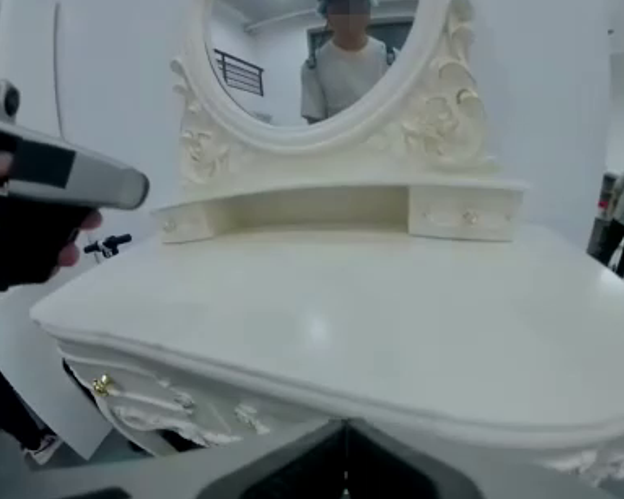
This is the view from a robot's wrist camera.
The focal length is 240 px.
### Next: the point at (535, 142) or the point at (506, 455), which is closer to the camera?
point at (506, 455)

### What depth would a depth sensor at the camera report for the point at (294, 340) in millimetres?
171

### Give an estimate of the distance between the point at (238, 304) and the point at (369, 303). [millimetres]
127

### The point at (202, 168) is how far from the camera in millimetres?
570

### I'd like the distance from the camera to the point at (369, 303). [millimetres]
205

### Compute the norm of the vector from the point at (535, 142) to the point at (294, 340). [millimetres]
562

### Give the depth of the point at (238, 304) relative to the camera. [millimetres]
235

